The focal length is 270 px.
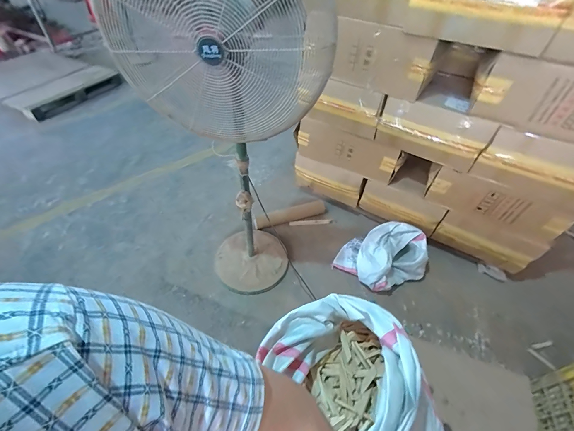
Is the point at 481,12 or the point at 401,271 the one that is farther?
the point at 401,271

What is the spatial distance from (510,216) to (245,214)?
3.972 ft

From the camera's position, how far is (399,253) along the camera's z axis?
1.483 m

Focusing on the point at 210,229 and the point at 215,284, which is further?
the point at 210,229

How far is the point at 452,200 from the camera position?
137.3cm

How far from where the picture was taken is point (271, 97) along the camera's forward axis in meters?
0.744

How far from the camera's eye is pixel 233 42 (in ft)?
2.131

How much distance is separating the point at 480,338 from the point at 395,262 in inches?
20.10

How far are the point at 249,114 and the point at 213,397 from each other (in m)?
0.754

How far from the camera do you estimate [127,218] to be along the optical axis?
5.805ft

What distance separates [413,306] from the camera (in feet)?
4.620

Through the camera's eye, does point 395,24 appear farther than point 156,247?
No

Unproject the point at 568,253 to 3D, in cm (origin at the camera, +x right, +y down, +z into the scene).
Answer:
(161.9, 21.6, 157.8)

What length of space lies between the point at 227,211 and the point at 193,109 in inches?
42.43

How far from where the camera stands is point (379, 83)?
123.7 cm

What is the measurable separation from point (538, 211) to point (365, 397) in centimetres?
111.9

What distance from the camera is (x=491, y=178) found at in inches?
47.65

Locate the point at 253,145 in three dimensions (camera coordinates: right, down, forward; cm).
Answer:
(-24.8, -52.2, 203.8)

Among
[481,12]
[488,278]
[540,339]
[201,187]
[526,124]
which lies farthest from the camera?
[201,187]

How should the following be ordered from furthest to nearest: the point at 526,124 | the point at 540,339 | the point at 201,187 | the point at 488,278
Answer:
the point at 201,187, the point at 488,278, the point at 540,339, the point at 526,124

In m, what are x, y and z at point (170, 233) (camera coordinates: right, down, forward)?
(-0.715, 0.110, 1.681)

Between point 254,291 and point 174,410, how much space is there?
129.3cm

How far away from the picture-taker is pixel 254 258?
1.520m
